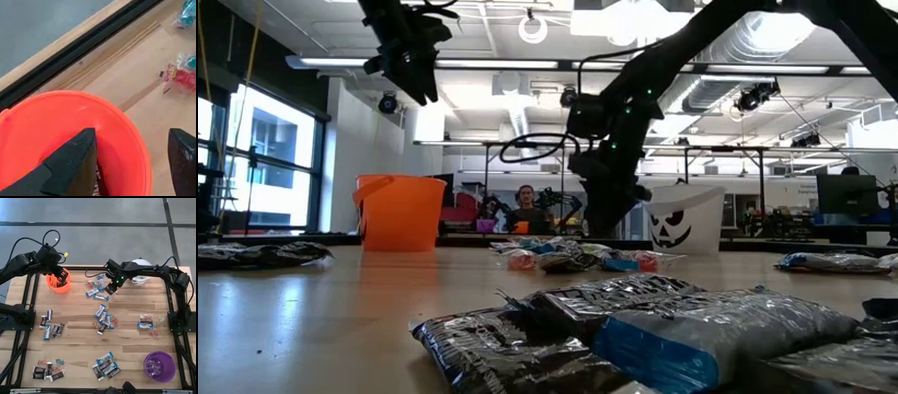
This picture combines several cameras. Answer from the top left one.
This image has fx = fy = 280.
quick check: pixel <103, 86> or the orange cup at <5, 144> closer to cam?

orange cup at <5, 144>

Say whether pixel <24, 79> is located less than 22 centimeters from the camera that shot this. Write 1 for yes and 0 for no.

0

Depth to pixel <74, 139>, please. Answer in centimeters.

9.4

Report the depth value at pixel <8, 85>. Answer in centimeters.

37.4

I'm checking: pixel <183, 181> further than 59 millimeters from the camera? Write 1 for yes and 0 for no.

1

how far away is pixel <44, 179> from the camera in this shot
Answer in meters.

0.067

